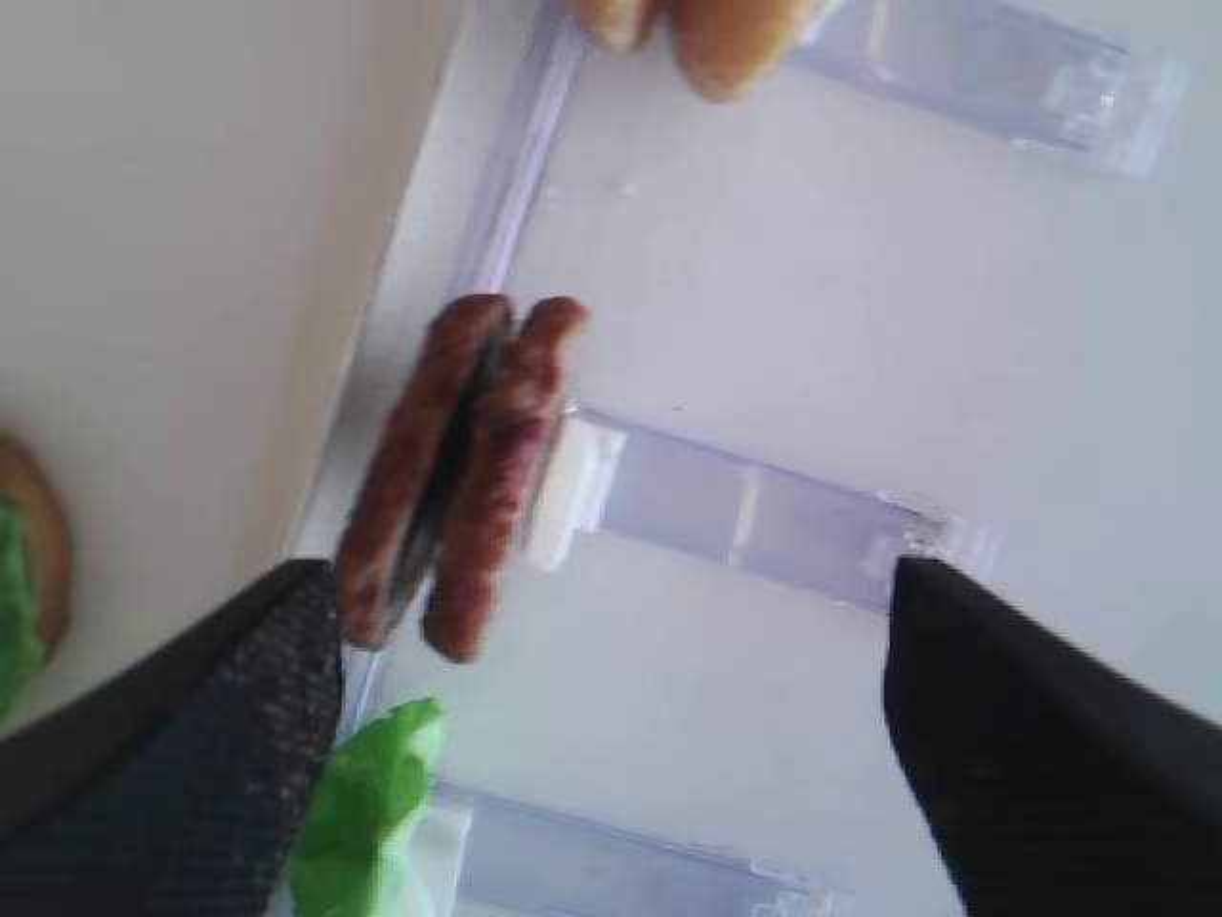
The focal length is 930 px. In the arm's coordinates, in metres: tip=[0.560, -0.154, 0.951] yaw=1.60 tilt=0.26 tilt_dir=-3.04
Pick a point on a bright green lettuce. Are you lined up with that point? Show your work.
Bright green lettuce: pixel (23, 654)
Where the gripper would land: (621, 447)
Gap right in the image ~ -0.168 m
Gap up in the image ~ -0.057 m
Image right, in the arm's axes = (cos(yaw), sin(yaw)) = (cos(1.60), sin(1.60)) = (-0.029, 1.000)
Image up, in the arm's axes = (-sin(yaw), cos(yaw)) = (-1.000, -0.029)
Move = gap right * image right + gap up * image up = -0.168 * (-0.029, 1.000) + (-0.057) * (-1.000, -0.029) = (0.062, -0.166) m
Goal = tip + move = (0.560, -0.154) + (0.062, -0.166) = (0.622, -0.320) m
Distance to move = sqrt(0.062**2 + (-0.166)**2) = 0.177 m
Lined up (within 0.02 m)? 0.177 >= 0.02, so no
